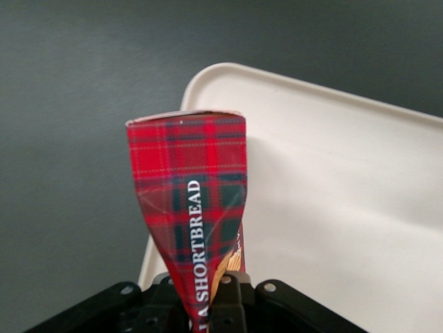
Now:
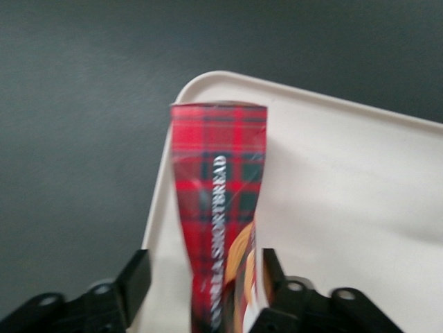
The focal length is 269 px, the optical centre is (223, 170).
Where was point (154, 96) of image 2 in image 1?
[165, 86]
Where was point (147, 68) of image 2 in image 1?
[160, 59]
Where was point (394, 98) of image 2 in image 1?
[387, 91]
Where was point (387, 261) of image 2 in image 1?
[379, 241]
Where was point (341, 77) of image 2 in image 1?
[340, 70]
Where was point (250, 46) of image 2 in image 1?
[256, 41]
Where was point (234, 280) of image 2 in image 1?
moved
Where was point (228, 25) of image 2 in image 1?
[236, 20]
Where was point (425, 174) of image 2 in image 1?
[414, 161]
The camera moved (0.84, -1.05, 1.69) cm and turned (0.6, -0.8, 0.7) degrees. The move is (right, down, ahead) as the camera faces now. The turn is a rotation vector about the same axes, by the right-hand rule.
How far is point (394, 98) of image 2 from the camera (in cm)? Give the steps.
Match in image 1: (387, 91)
Lens distortion: small
Corrected for the turn = (387, 91) rotated by (-0.6, 0.8, -0.7) degrees = (391, 91)
Parallax in y = 91 - 98 = -7 px, too small to triangulate
Estimated depth ~ 21.4 cm
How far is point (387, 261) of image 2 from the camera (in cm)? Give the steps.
Match in image 1: (379, 241)
Lens distortion: small
Corrected for the turn = (379, 241) rotated by (-0.6, 0.8, -0.7) degrees = (385, 243)
Parallax in y = 243 - 261 = -18 px
Pixels from centre = 243 - 170 = 73 px
Depth = (focal length * move down - pixels from centre * move ahead) / parallax = (269 * (-1.05) - 73 * 1.69) / (-18) = (-282.45 - 123.37) / (-18) = -405.82 / (-18) = 22.5 cm
